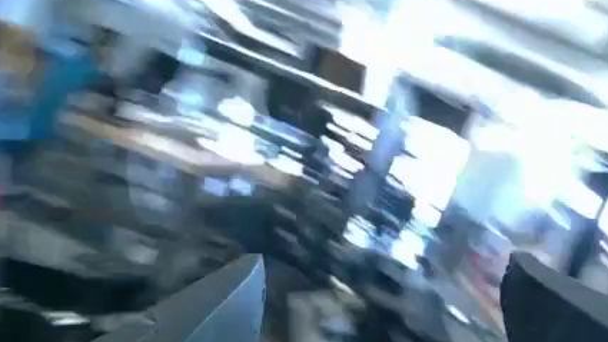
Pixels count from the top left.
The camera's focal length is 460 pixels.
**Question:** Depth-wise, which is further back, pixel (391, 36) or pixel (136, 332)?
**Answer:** Pixel (391, 36), I'd say.

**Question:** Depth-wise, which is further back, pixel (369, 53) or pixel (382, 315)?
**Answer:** Pixel (369, 53), I'd say.

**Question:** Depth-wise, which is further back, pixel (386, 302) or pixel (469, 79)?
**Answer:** Pixel (469, 79), I'd say.

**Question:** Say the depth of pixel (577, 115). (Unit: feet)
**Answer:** The depth is 10.8 ft.

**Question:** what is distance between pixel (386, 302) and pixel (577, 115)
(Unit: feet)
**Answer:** My estimate is 9.5 ft.

